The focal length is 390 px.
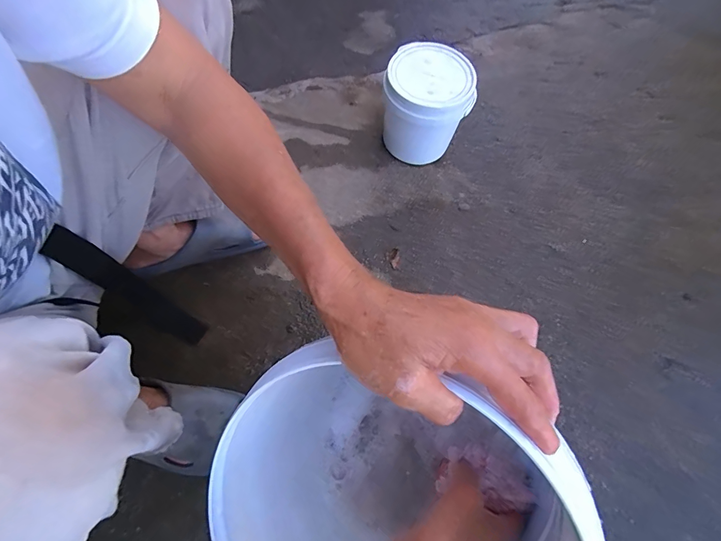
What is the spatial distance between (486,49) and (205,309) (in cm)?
76.5

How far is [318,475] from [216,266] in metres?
0.35

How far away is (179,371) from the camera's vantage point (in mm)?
555

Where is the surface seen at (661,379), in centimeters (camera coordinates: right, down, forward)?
(44.5, 16.2, 57.4)

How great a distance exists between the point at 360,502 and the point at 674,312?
560 millimetres

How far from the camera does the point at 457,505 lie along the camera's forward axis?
31.1cm

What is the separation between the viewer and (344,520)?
40.1 cm

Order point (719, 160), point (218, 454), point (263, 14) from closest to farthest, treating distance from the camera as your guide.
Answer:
1. point (218, 454)
2. point (719, 160)
3. point (263, 14)

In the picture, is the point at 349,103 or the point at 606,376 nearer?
the point at 606,376

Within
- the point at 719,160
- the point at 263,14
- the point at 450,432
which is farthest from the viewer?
the point at 263,14

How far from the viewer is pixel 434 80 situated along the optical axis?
1.968ft

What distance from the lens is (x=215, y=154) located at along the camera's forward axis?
0.28 meters

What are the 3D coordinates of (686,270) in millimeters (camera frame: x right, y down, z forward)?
(535, 0, 637)

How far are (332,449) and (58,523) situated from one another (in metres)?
0.30

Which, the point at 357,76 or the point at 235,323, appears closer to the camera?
the point at 235,323

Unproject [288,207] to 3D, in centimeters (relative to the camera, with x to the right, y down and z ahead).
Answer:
(-4.8, -4.2, 25.8)

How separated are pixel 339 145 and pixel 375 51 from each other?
0.819 feet

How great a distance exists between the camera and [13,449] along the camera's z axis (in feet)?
0.51

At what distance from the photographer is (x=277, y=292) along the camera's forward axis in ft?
1.98

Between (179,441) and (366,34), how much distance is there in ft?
2.68

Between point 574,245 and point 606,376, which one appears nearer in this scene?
point 606,376

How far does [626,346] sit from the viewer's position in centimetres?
59.0

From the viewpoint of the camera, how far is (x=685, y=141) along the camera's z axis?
74.9 centimetres
